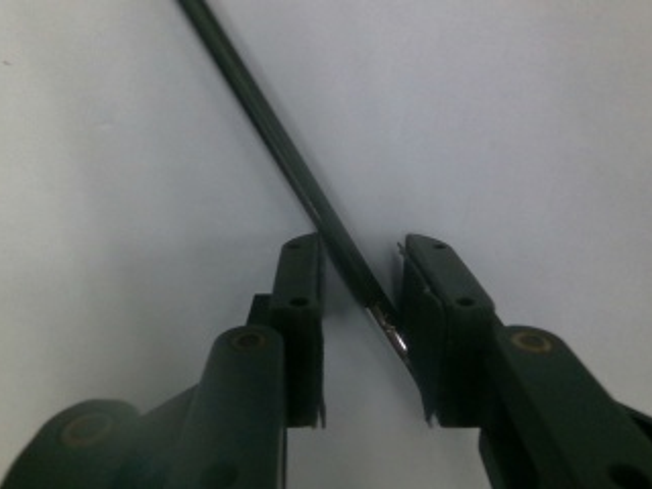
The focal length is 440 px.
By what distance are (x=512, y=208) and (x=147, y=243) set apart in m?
0.090

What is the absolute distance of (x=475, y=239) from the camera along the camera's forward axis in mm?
109

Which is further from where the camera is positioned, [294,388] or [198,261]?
[198,261]

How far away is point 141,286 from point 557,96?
0.111 metres

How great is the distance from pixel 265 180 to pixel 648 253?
0.313 ft

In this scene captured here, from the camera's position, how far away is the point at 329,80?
103 millimetres

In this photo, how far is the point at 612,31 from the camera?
3.92 inches

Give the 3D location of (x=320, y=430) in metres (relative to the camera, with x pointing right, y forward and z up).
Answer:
(-0.001, 0.118, -0.050)

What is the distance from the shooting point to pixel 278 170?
4.21 inches

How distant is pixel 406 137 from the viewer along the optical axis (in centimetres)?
10.5

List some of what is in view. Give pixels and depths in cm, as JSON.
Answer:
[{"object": "handle", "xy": [269, 123], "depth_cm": 10.4}]

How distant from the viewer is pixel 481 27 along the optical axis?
0.100 m

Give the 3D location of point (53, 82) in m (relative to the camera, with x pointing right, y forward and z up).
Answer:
(-0.065, 0.104, 0.039)

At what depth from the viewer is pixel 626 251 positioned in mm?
108

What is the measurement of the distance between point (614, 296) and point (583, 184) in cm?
3.0

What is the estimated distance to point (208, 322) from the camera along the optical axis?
114mm

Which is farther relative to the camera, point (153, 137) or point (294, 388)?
point (153, 137)
